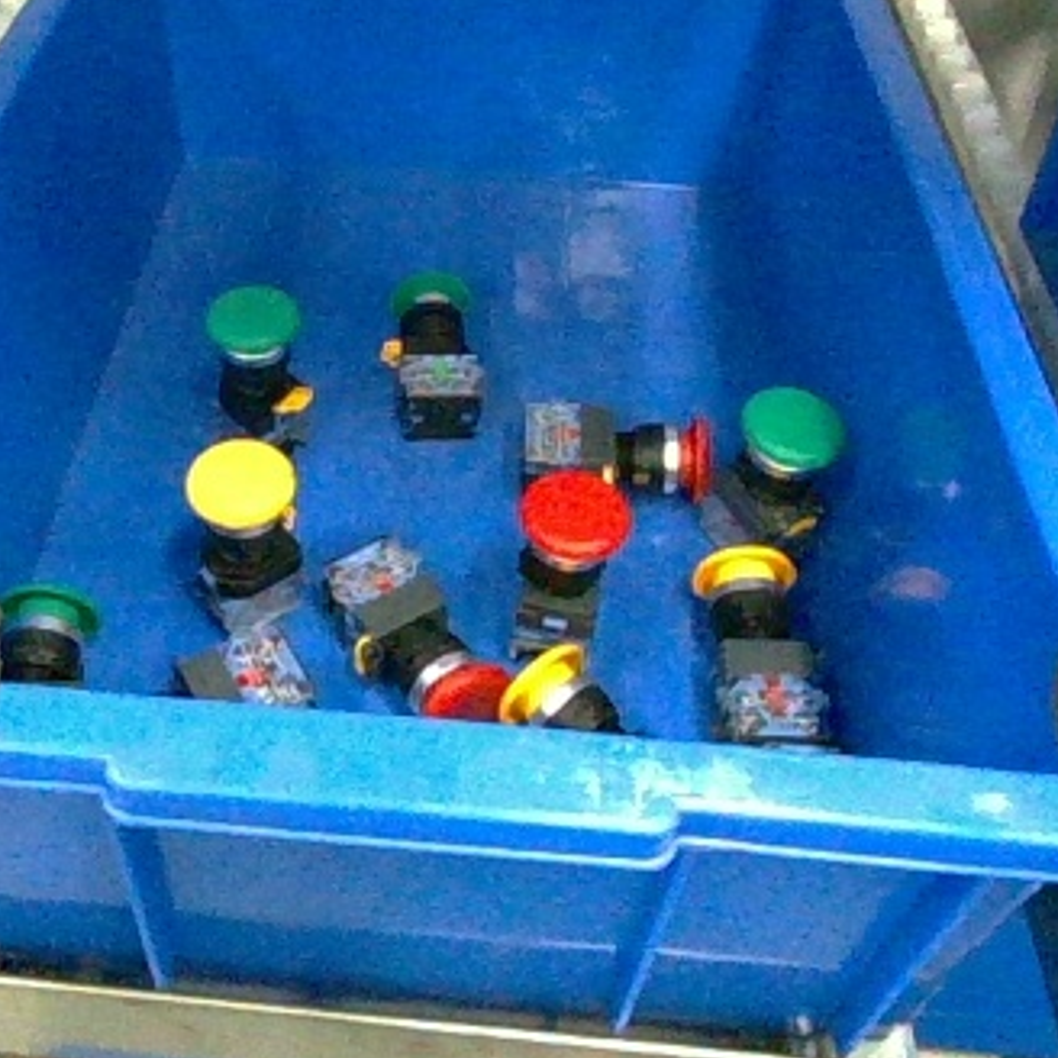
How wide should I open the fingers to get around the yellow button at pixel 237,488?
The real-world width of the yellow button at pixel 237,488 is close to 3.9 cm.
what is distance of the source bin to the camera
Relative to the camera, the source bin sits at a depth of 27.6 cm.
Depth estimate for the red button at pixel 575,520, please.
The distance between the lens and the red button at pixel 575,520 is 46.0 cm.
